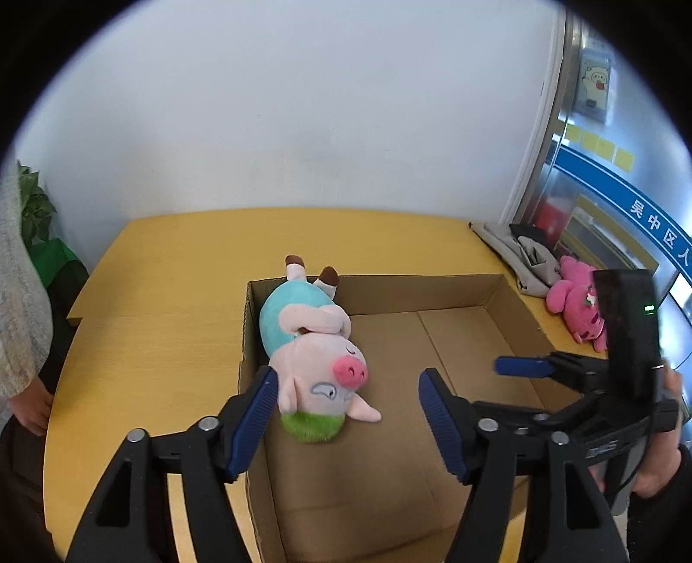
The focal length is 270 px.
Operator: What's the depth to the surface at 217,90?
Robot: 46 cm
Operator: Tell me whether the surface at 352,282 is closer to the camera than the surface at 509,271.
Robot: yes
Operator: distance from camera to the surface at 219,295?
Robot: 41 cm
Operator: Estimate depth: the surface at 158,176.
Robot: 57 cm
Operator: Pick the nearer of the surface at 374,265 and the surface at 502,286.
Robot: the surface at 502,286
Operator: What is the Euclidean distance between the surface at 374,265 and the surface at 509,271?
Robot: 42 cm
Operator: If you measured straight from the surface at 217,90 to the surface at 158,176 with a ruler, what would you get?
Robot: 30 cm
